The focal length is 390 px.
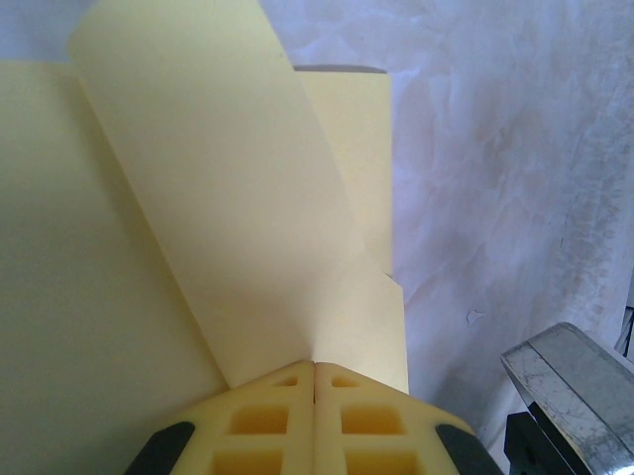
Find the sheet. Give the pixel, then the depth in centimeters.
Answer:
(237,198), 7.1 centimeters

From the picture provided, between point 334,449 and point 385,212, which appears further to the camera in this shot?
point 385,212

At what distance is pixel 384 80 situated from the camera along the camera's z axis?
0.311 ft

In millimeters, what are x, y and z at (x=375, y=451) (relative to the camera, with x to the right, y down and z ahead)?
(10, 32, 59)

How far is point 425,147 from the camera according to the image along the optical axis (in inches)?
4.45

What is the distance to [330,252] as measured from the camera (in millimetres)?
91

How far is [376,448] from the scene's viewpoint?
0.059m

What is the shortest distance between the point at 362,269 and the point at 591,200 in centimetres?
24.5

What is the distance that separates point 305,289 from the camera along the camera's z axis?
0.288 feet

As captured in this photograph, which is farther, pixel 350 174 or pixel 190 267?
pixel 350 174

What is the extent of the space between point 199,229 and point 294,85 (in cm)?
3.3

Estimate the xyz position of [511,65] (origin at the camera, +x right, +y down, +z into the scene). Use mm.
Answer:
(75, -65, 143)

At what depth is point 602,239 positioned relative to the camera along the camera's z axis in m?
0.315

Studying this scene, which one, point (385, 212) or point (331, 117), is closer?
point (331, 117)

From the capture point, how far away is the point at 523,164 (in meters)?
0.167

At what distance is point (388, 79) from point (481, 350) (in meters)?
0.130

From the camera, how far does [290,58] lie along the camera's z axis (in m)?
0.076

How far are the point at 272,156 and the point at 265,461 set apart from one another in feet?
0.172
